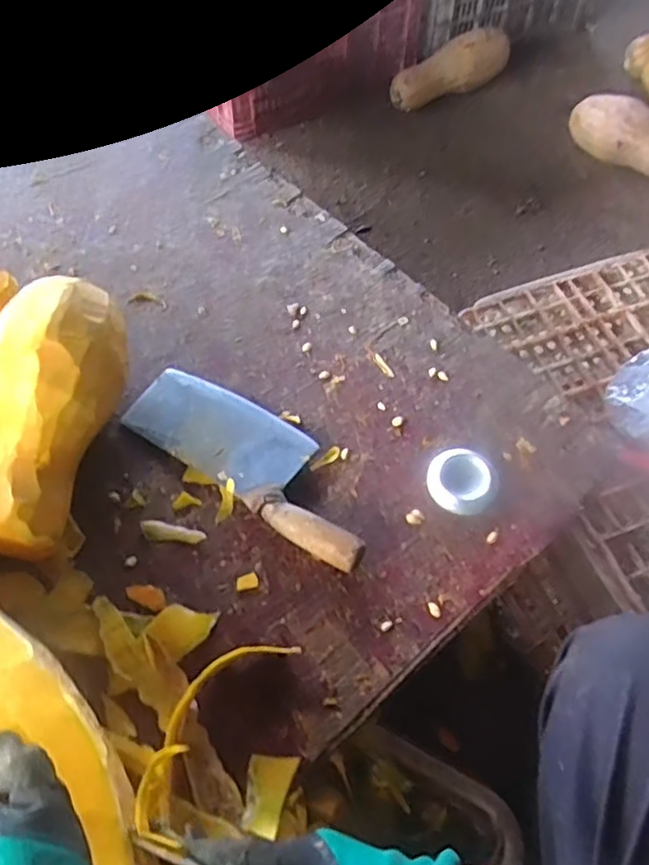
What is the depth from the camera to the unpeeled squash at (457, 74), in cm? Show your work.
Edges: (390, 101), (509, 41)
Physical size across the view ~ 30.2 cm
Size in pixels = sqrt((509 - 390)**2 + (101 - 41)**2) = 133 px
Focal length ~ 650 px
Depth = focal length * physical size / size in pixels = 650 * 30.2 / 133 = 147.6 cm
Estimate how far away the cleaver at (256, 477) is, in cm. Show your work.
Edges: (143, 390), (363, 545)
Physical size across the view ~ 25.2 cm
Size in pixels = sqrt((363 - 143)**2 + (545 - 390)**2) = 269 px
Depth = focal length * physical size / size in pixels = 650 * 25.2 / 269 = 60.9 cm
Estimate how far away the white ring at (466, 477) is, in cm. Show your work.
Edges: (425, 481), (498, 481)
Physical size across the view ~ 6.6 cm
Size in pixels = 498 - 425 = 73 px
Depth = focal length * physical size / size in pixels = 650 * 6.6 / 73 = 58.8 cm
